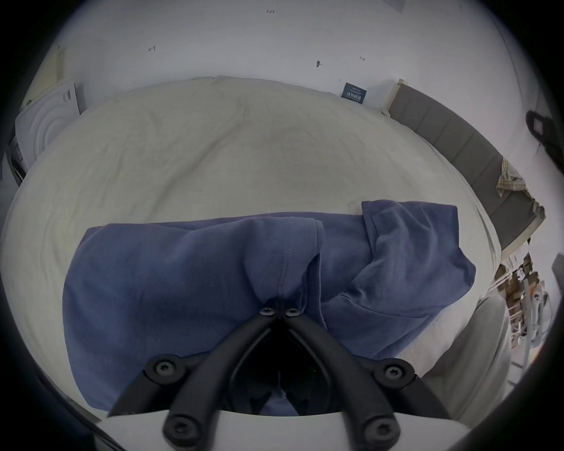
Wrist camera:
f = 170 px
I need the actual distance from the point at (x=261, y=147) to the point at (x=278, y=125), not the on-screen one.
Best guess: 9.6 cm.
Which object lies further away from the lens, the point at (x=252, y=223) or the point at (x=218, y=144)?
That's the point at (x=218, y=144).
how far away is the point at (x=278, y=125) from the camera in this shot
Roughly 26.8 cm from the viewpoint.
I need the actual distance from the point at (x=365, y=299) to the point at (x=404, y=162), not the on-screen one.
Approximately 41.2 cm.
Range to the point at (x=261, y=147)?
Estimated at 21.3 cm.
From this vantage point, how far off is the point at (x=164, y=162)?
Its depth is about 16.1 cm.
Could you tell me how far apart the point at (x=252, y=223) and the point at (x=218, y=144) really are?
About 15.8 cm apart.
